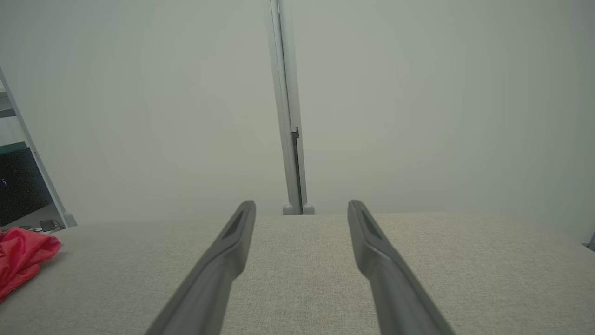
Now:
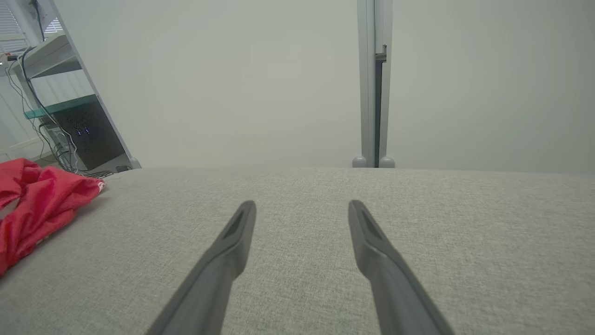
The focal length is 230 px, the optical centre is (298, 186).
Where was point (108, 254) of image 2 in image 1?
[83, 292]
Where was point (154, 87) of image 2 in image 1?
[99, 147]
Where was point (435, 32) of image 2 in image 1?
[328, 120]
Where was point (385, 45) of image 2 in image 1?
[297, 127]
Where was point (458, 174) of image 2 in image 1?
[335, 217]
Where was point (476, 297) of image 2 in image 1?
[316, 282]
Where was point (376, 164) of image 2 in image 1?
[301, 211]
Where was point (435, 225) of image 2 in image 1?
[309, 250]
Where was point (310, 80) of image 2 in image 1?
[244, 147]
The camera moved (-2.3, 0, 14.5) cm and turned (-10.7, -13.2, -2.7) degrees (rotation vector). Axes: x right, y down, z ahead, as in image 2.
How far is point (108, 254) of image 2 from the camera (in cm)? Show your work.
In image 1: (83, 292)
Lens distortion: too large to triangulate
Depth by eye ≈ 22.2 cm
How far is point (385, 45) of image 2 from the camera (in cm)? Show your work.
In image 1: (297, 127)
Lens distortion: small
Corrected for the turn = (297, 127) rotated by (10.7, 13.2, 2.7) degrees = (357, 77)
Disparity in y = 77 - 45 = 32 px
Pixels from centre = 77 - 186 = -109 px
Depth = (focal length * move down - pixels from centre * move ahead) / disparity = (230 * 0 - (-109) * 14.5) / 32 = (0 - (-1580.5)) / 32 = 1580.5 / 32 = 49.4 cm
